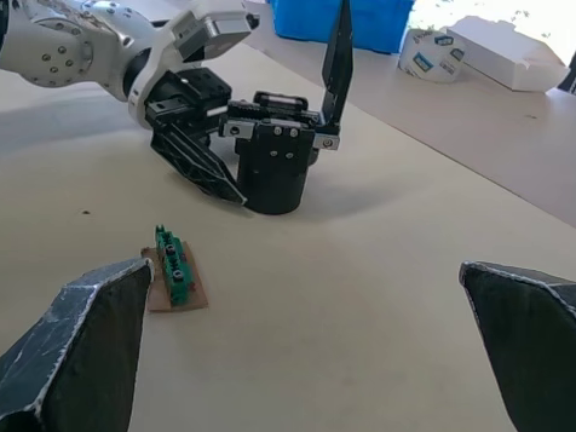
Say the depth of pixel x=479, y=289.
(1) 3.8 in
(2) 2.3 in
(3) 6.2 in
1

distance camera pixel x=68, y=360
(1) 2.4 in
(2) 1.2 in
1

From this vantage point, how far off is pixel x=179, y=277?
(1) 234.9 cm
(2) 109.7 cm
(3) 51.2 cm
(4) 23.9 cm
4

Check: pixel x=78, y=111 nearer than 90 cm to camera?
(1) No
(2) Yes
2

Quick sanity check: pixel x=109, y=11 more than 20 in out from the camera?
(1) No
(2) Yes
1

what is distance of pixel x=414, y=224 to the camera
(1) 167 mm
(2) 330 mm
2

